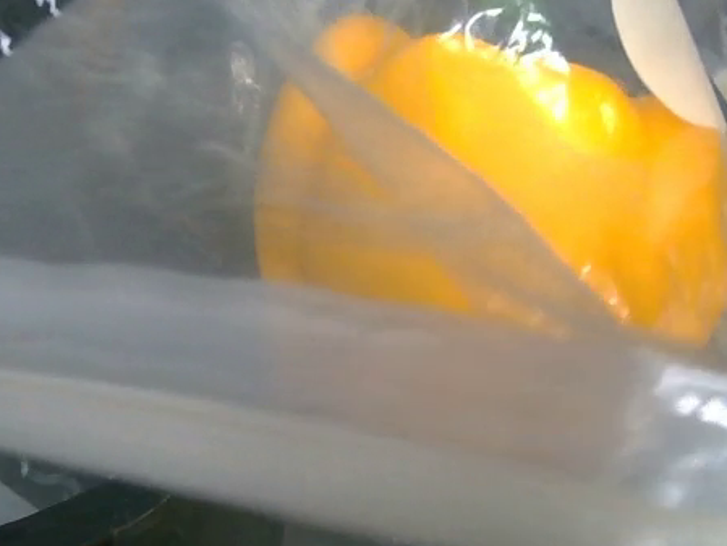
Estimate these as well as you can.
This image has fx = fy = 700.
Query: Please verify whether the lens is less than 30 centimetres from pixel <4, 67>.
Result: yes
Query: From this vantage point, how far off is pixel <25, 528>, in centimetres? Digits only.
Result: 8.3
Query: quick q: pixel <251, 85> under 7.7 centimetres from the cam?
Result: no
